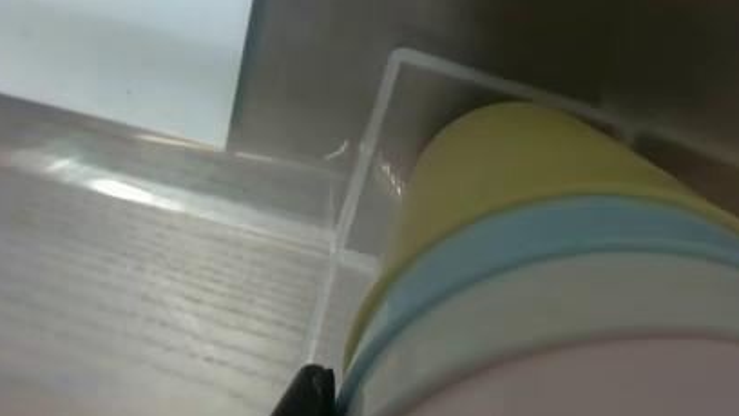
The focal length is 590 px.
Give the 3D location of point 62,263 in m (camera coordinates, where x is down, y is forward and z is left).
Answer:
(0.019, 0.196, 0.104)

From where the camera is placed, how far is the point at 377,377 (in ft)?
0.271

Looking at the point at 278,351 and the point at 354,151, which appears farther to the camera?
the point at 278,351

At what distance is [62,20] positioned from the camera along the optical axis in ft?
0.543

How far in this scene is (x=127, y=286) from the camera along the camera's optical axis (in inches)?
7.87

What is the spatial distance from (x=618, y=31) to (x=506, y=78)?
0.113 feet

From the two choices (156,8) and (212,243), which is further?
(212,243)

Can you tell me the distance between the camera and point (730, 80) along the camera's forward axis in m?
0.177

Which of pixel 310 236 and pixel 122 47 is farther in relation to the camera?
pixel 310 236

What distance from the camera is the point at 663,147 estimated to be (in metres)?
0.185

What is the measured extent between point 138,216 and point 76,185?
0.84 inches

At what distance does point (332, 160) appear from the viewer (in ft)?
0.603

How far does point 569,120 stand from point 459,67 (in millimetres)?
36

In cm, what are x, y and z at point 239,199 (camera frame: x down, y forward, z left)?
(-0.3, 18.8, 4.2)

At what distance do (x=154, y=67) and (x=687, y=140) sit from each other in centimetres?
16.4

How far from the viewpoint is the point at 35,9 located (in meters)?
0.164

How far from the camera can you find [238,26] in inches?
6.58

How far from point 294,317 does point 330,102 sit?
0.253 feet

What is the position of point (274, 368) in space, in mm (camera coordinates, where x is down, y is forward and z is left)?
(58, 213, 35)

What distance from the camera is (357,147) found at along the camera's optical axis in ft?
0.598

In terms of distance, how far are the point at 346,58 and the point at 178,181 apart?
6.6cm
